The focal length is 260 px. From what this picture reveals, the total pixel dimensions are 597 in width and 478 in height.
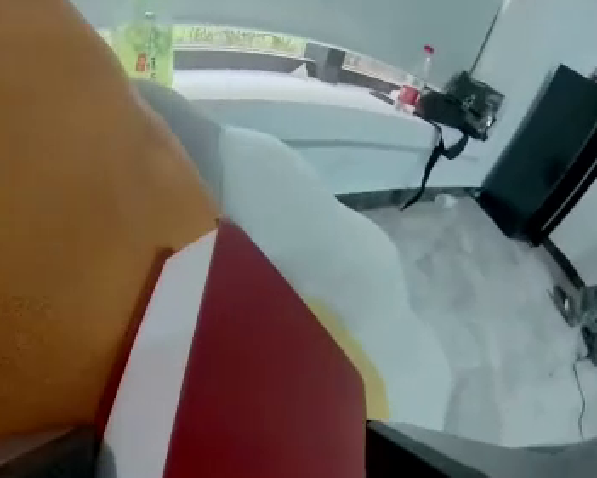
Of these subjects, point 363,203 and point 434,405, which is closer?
point 434,405

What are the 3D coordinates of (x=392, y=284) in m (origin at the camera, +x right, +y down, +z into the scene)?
(0.163, 0.074, 0.448)

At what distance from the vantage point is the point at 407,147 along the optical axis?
35.66 inches

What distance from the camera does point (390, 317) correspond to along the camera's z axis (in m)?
0.409

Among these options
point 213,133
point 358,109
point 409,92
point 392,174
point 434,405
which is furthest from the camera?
point 392,174

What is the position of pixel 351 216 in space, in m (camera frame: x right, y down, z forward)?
(0.097, -0.041, 0.495)

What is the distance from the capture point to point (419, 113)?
0.914 metres

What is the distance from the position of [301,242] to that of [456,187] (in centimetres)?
135.3

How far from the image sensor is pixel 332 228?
1.510ft

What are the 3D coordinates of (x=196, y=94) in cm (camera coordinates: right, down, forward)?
(-17.9, -28.8, 45.9)

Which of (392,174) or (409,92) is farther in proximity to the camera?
(392,174)

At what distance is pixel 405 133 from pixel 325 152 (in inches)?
12.51

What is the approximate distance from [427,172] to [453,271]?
0.402 meters

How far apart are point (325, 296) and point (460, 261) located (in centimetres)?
98.9

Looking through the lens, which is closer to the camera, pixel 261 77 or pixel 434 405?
pixel 434 405

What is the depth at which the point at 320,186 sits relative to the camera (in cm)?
49.3

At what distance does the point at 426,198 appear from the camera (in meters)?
1.309

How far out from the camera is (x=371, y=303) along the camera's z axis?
410 mm

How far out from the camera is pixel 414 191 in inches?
45.82

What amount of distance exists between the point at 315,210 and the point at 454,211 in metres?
1.303

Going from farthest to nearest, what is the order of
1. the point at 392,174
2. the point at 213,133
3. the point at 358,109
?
the point at 392,174
the point at 358,109
the point at 213,133

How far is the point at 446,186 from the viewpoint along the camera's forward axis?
1323mm

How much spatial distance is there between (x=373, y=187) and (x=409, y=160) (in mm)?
169
